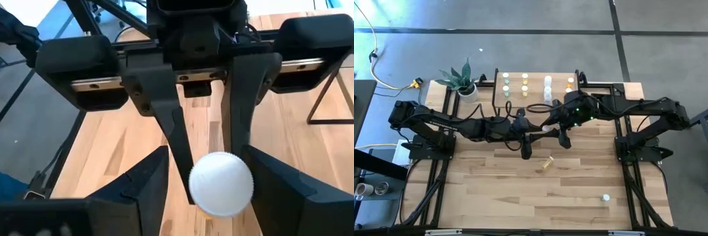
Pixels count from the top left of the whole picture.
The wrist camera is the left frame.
- I want to know the distance between the gripper fingertips and the cap located at (221, 184).
- 2.4 cm
